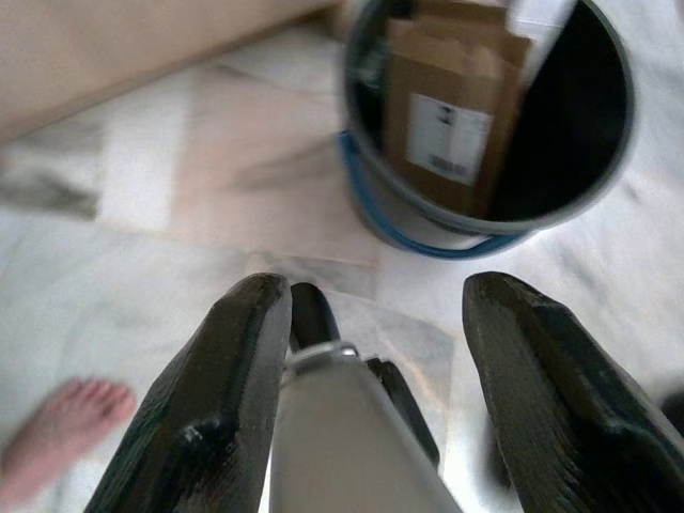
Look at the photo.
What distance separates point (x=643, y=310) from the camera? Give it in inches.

26.3 inches

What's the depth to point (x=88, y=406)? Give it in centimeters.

57.4 centimeters

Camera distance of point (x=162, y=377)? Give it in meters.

0.065 meters

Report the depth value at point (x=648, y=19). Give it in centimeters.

74.8 centimeters

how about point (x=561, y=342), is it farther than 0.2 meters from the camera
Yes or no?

No

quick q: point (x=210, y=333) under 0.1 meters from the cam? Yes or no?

Yes

